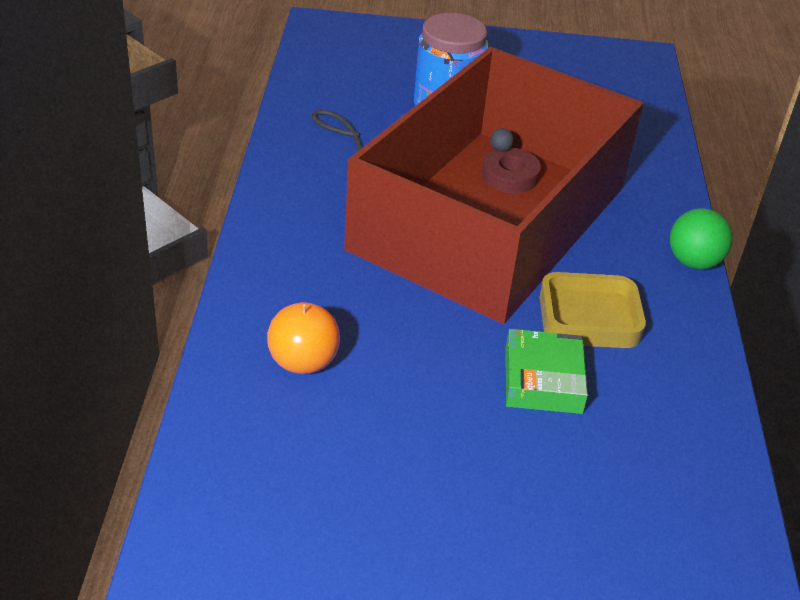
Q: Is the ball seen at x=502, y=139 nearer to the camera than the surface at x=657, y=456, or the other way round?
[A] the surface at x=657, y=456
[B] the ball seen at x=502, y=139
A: [A]
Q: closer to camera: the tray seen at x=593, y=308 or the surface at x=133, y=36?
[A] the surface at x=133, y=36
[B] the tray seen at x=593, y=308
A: [B]
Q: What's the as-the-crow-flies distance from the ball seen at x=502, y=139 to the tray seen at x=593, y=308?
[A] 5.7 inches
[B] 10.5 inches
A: [B]
